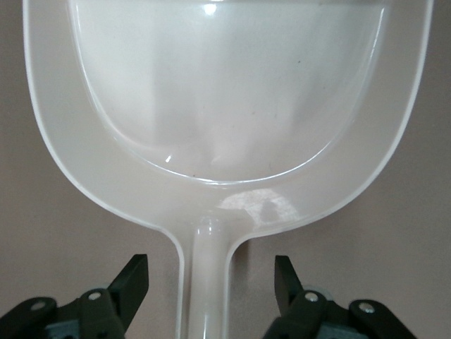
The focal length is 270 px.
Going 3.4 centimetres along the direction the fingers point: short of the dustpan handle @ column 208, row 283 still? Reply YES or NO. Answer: NO
